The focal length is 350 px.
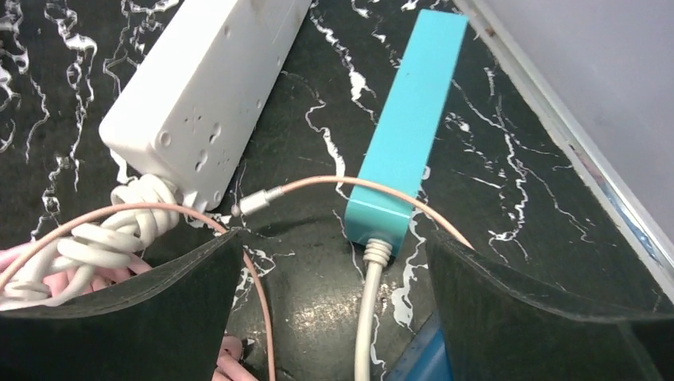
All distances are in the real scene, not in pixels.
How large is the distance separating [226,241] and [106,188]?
15.5 cm

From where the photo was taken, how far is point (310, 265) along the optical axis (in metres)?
0.203

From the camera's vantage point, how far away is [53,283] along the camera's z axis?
14.0cm

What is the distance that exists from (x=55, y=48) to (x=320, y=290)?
304mm

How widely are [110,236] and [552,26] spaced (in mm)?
342

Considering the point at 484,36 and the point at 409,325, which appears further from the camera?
the point at 484,36

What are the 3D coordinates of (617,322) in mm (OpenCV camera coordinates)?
(39, 18, 48)

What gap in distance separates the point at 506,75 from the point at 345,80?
123 mm

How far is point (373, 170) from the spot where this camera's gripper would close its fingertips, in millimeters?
43

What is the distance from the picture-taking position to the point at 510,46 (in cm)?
28.0

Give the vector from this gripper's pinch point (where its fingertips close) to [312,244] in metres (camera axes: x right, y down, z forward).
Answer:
(-0.013, 0.012, 0.059)

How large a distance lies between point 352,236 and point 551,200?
0.130 metres

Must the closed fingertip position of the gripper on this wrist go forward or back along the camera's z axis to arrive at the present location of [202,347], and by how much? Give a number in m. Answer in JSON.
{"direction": "back", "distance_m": 0.045}

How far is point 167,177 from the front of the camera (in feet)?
0.569

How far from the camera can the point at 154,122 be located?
0.505ft

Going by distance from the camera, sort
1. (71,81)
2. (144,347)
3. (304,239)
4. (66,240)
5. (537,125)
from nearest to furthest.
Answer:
(144,347) → (66,240) → (304,239) → (537,125) → (71,81)

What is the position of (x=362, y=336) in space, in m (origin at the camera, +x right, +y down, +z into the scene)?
(0.012, 0.067, 0.162)

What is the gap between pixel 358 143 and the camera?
238 millimetres

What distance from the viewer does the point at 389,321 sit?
0.188 m

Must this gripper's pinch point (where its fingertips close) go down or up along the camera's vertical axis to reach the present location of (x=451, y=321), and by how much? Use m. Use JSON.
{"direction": "down", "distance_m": 0.024}

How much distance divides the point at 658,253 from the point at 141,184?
0.308m

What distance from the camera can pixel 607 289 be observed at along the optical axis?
19.2 cm

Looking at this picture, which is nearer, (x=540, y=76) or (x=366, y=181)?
(x=366, y=181)

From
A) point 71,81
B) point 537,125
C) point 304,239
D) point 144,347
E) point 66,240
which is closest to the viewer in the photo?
point 144,347

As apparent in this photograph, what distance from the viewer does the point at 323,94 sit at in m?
0.257

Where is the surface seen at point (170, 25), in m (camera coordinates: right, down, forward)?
(-0.088, -0.089, 0.180)

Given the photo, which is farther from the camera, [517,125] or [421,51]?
[517,125]
